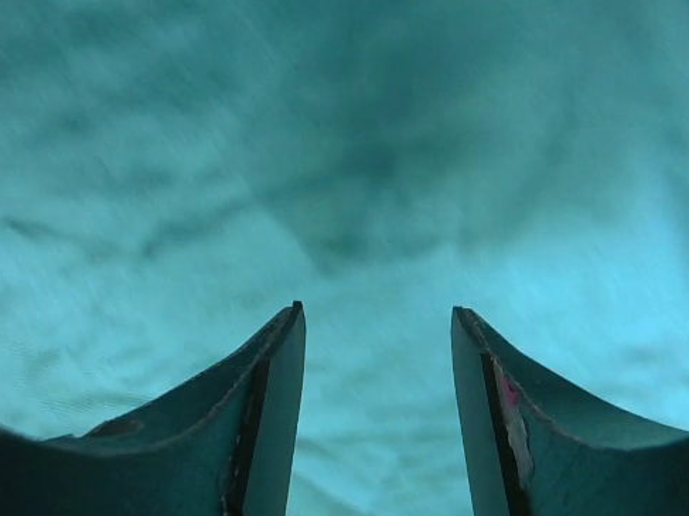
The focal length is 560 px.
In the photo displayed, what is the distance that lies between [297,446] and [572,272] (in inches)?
4.66

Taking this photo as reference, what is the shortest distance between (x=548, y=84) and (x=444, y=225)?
4.7 cm

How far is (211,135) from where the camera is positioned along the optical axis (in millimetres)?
148

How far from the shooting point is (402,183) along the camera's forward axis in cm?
15.1

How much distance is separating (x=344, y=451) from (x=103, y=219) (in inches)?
4.65

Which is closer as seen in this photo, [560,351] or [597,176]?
[597,176]

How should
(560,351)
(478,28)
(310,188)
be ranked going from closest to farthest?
(478,28) < (310,188) < (560,351)

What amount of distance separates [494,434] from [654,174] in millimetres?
94

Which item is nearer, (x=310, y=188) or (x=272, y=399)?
(x=272, y=399)

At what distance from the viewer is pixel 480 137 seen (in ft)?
0.468

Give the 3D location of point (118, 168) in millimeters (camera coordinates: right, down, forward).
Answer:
(-62, -24, 155)

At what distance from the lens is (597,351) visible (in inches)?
6.98

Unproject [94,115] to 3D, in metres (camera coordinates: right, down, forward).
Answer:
(-0.065, -0.037, 0.147)

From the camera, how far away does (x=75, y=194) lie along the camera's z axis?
6.31 inches

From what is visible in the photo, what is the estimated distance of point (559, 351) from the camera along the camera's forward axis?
17.8 centimetres

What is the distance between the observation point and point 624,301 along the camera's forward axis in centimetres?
16.6

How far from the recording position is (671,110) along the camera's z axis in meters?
0.135

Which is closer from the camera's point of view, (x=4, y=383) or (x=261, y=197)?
(x=261, y=197)

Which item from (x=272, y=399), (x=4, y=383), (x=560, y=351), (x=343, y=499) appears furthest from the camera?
(x=343, y=499)

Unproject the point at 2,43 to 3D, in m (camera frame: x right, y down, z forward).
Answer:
(-0.084, -0.053, 0.140)

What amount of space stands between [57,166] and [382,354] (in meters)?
0.111

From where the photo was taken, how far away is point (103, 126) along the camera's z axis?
14.9cm

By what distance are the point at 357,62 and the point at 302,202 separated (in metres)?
0.042
